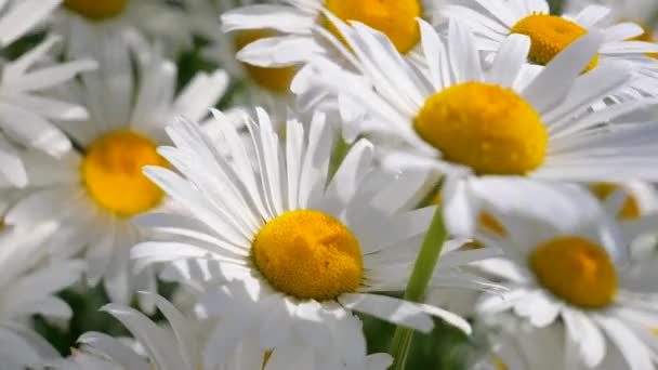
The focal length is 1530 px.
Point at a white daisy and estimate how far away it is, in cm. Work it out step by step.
Pixel: (298, 229)
Opposite edges: (145, 171), (486, 285)
Apparent size = √((486 − 145)² + (285 − 171)²) = 360 px
True size ≈ 5.9 cm
Depth = focal length × true size / apparent size = 1530 × 5.9 / 360 = 25.1 cm
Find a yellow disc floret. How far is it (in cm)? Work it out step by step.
Pixel: (484, 129)
Opposite edges: (421, 109), (545, 147)
Apparent size = √((545 − 421)² + (147 − 109)²) = 130 px
True size ≈ 1.9 cm
Depth = focal length × true size / apparent size = 1530 × 1.9 / 130 = 22.4 cm
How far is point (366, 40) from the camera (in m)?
0.239
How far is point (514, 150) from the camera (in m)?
0.224
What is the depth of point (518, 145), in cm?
22.5
